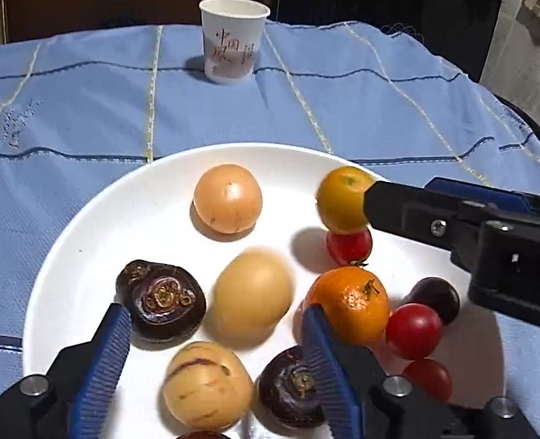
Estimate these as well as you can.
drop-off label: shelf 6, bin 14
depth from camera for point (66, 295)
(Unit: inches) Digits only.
7
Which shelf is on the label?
Shelf 6
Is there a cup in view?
Yes, a white one
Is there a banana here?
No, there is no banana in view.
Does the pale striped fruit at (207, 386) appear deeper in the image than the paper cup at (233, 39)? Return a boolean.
False
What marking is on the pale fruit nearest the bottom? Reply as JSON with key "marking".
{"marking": "brown stripes"}
